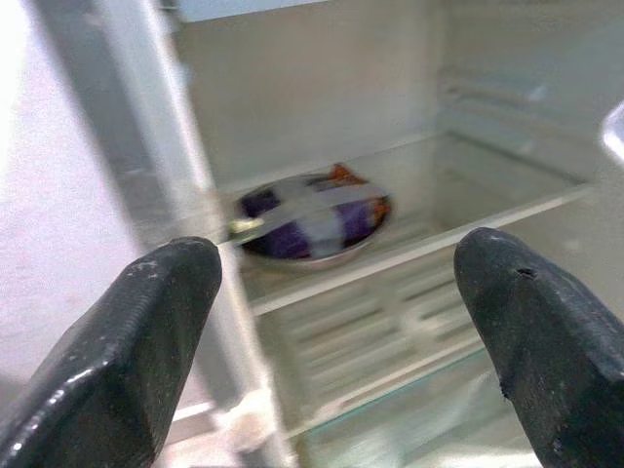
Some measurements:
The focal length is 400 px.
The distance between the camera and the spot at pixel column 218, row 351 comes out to 21.8 cm.
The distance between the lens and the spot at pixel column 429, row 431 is 56.3 cm.
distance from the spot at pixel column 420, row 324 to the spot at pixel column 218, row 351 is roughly 32.8 cm
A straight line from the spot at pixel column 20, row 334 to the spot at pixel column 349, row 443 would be 54.8 cm long.
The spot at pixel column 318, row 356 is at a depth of 46.5 cm.
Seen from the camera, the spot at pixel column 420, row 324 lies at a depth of 48.6 cm.
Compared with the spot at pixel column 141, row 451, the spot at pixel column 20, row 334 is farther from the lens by 57.3 cm.
